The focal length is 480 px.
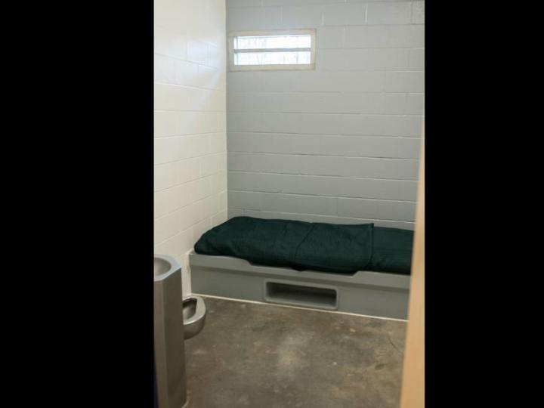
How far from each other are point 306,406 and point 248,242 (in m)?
1.30

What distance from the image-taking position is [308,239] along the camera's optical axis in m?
3.36

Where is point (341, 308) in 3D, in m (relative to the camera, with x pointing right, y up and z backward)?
(0.47, -0.70, -3.15)

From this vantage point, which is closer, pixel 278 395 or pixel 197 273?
pixel 278 395

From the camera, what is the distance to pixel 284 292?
11.2 ft

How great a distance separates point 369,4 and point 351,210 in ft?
5.14

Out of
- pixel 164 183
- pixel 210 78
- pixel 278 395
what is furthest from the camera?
pixel 210 78

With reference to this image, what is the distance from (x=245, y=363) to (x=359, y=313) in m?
0.93

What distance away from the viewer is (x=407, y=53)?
349 centimetres

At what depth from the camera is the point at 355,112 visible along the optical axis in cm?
367

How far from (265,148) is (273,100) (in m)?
0.39

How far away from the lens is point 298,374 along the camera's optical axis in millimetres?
2456

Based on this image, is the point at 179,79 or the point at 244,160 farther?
the point at 244,160

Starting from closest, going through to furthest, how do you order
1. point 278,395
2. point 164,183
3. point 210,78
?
point 278,395 → point 164,183 → point 210,78

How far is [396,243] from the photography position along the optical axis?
3269mm

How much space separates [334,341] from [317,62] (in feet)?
6.89

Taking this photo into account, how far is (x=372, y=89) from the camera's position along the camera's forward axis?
3.60 metres

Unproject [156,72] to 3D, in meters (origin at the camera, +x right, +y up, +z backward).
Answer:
(-0.66, 0.76, -2.75)

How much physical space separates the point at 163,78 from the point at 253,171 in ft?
4.24

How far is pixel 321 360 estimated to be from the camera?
2.59 meters

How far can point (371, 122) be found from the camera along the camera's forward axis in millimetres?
3650

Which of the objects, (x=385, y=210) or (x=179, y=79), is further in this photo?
(x=385, y=210)

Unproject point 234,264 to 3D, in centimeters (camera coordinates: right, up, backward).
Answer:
(-26, -41, -326)
